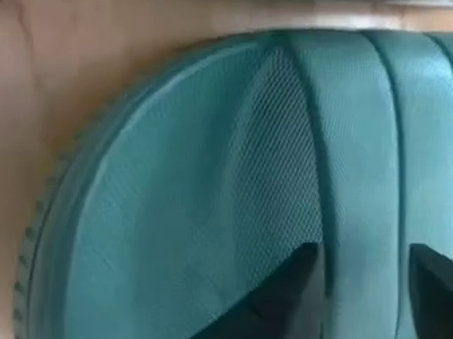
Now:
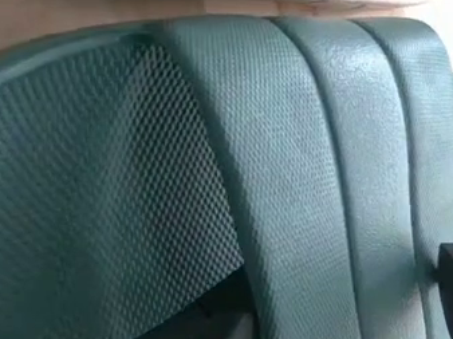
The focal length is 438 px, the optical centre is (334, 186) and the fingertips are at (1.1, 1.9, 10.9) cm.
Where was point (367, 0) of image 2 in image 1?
[451, 5]
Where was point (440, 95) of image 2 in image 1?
out of view
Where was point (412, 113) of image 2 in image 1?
out of view
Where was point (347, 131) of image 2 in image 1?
[412, 133]
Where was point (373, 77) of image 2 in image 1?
[439, 87]
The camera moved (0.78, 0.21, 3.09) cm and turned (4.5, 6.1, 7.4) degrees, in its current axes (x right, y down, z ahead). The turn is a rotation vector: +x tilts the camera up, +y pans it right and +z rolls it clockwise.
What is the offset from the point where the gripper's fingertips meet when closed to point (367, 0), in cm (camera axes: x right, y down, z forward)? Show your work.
In image 1: (451, 5)
Lens distortion: small
Without the rotation = (451, 5) rotated by (-4.5, -6.1, -7.4) degrees = (379, 37)
Parallax in y = 37 − 0 = 37 px
Pixels from centre = 37 − 186 = -149 px
Depth = (focal length × move down − pixels from centre × move ahead) / parallax = (438 × 0.21 − (-149) × 3.09) / 37 = (91.98 − (-460.41)) / 37 = 552.39 / 37 = 14.9 cm
Right of the camera = (x − centre x) × depth / focal length = (367 − 334) × 14.9 / 438 = 1.1 cm
Down from the camera = (y − centre y) × depth / focal length = (0 − 186) × 14.9 / 438 = -6.3 cm
From the fingertips = (right, down, depth) − fingertips = (1.1, -6.3, 14.9) − (1.1, 1.9, 10.9) = (0.0, -8.2, 4.0) cm
Would the fingertips close on that exact spot? no
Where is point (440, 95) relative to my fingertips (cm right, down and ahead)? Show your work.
In image 1: out of view, so can't triangulate
Depth ≈ 11.0 cm
Right of the camera = (x − centre x) × depth / focal length = (440 − 334) × 11.0 / 438 = 2.7 cm
Down from the camera = (y − centre y) × depth / focal length = (95 − 186) × 11.0 / 438 = -2.3 cm
From the fingertips = (right, down, depth) − fingertips = (2.7, -2.3, 11.0) − (1.1, 1.9, 10.9) = (1.6, -4.2, 0.1) cm
Would the fingertips close on that exact spot? no
